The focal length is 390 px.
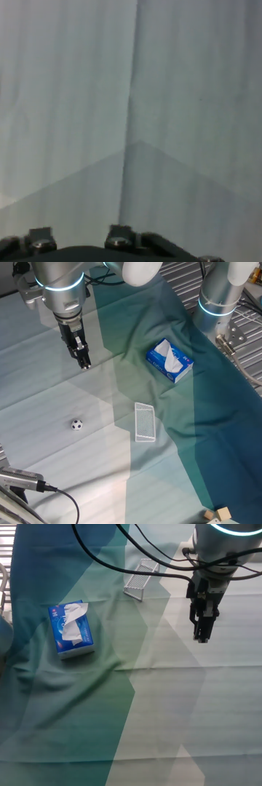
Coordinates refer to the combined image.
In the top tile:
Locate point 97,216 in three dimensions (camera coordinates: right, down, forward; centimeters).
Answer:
(-3.6, 9.3, 43.1)

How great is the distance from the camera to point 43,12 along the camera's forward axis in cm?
40.6

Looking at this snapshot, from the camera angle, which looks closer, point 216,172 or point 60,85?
point 60,85

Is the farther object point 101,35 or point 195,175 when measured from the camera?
point 195,175

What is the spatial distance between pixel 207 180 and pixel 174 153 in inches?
1.85

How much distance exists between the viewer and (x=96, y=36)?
417 mm

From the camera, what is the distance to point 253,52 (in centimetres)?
44.5

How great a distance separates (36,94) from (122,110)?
9.3 cm

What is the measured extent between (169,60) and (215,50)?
0.05m

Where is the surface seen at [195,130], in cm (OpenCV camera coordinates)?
(7.0, -0.1, 44.1)

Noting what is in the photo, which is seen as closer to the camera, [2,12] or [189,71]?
[2,12]

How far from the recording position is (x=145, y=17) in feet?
1.39

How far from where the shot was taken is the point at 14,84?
40.6 centimetres

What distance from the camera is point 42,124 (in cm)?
41.4

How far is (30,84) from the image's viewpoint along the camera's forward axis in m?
0.41

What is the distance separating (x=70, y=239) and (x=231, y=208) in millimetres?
181

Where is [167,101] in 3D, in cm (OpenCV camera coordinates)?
(3.9, -3.2, 43.4)

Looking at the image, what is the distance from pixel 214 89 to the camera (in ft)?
1.45

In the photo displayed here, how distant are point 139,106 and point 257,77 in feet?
0.43

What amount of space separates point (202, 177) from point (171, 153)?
0.04m

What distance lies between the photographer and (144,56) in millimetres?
427
